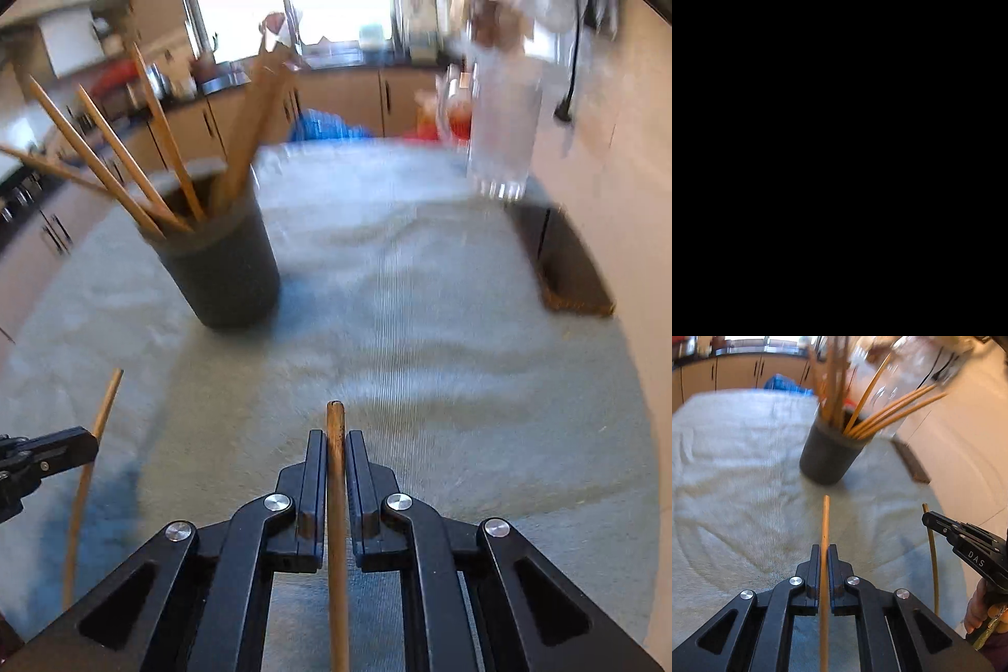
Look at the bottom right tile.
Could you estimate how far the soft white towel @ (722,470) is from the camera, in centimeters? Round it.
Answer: Somewhere near 18 cm.
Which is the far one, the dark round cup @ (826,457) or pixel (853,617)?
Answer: the dark round cup @ (826,457)
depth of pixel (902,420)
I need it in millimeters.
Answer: Close to 425 mm.
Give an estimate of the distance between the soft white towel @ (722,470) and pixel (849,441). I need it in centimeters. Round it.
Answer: My estimate is 18 cm.
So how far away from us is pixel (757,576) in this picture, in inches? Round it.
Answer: It's about 5 in away.
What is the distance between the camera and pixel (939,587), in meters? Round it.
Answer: It's about 0.23 m away.
